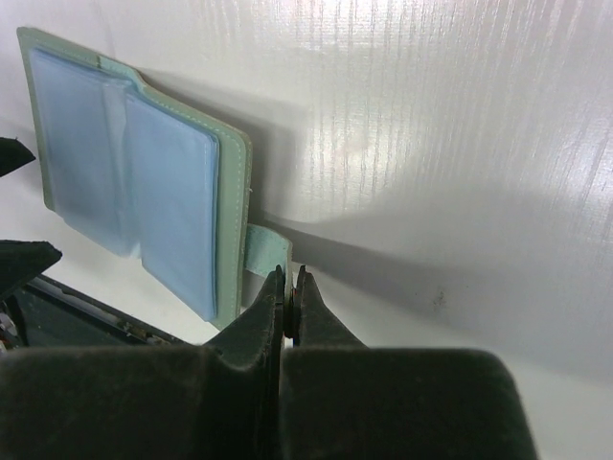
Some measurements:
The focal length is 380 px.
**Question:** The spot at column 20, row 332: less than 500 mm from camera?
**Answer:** Yes

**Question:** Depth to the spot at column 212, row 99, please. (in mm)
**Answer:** 150 mm, roughly.

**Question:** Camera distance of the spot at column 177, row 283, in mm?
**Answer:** The camera is 183 mm from the spot at column 177, row 283.

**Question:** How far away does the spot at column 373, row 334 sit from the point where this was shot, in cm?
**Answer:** I'd say 15.9 cm.

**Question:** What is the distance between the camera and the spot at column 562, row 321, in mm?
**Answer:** It's 119 mm away.

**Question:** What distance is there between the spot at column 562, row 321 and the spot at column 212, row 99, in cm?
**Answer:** Estimated: 14.8 cm.

